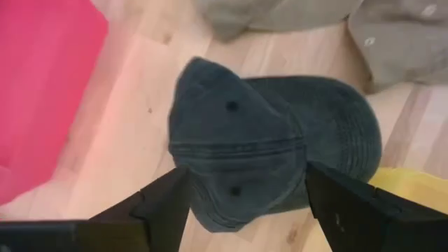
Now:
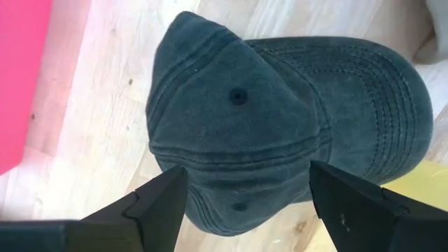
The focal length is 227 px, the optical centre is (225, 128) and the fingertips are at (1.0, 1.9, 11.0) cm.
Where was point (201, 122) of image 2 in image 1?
[207, 124]
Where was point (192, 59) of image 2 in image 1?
[201, 83]
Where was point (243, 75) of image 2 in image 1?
[235, 94]
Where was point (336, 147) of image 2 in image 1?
[309, 152]
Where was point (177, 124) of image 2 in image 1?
[190, 127]
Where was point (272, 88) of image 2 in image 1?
[256, 103]
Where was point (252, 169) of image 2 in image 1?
[244, 157]
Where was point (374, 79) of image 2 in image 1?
[331, 103]
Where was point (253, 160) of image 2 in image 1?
[244, 150]
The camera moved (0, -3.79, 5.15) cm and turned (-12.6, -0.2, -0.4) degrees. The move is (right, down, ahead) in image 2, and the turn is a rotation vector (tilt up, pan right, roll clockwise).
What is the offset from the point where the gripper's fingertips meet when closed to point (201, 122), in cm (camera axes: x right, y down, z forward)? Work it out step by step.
In image 1: (207, 124)
Lens distortion: small
Without the rotation = (207, 124) rotated by (12.6, 0.2, 0.4) degrees = (208, 73)
Parallax in y = 73 - 122 = -49 px
Pixels from centre = 73 - 128 = -55 px
Depth = (focal length × move down - pixels from centre × move ahead) / parallax = (227 × (-3.79) - (-55) × 5.15) / (-49) = (-860.33 - (-283.25)) / (-49) = -577.08 / (-49) = 11.8 cm
Right of the camera = (x - centre x) × depth / focal length = (201 - 225) × 11.8 / 227 = -1.2 cm
Down from the camera = (y - centre y) × depth / focal length = (122 - 128) × 11.8 / 227 = -0.3 cm
From the fingertips = (right, down, depth) - fingertips = (-1.2, -0.3, 11.8) - (1.0, 1.9, 11.0) = (-2.2, -2.2, 0.8) cm
Is that point where the fingertips would close? no
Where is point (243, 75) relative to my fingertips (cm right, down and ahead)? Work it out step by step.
In image 1: (235, 94)
Lens distortion: small
Without the rotation = (235, 94) rotated by (12.6, 0.2, 0.4) degrees = (237, 40)
Parallax in y = 40 - 75 = -35 px
Pixels from centre = 40 - 128 = -88 px
Depth = (focal length × move down - pixels from centre × move ahead) / parallax = (227 × (-3.79) - (-88) × 5.15) / (-35) = (-860.33 - (-453.2)) / (-35) = -407.13 / (-35) = 11.6 cm
Right of the camera = (x - centre x) × depth / focal length = (243 - 225) × 11.6 / 227 = 0.9 cm
Down from the camera = (y - centre y) × depth / focal length = (75 - 128) × 11.6 / 227 = -2.7 cm
From the fingertips = (right, down, depth) - fingertips = (0.9, -2.7, 11.6) - (1.0, 1.9, 11.0) = (-0.1, -4.6, 0.6) cm
Is that point where the fingertips would close? no
